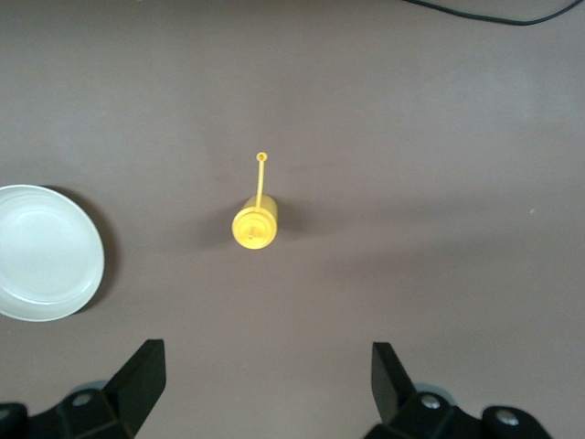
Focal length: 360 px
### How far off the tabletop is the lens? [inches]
About 20.5 in.

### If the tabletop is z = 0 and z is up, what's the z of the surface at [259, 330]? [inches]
About 0.0 in.

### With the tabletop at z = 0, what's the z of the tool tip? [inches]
About 14.5 in.

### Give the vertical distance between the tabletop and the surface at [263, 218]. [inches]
About 5.9 in.

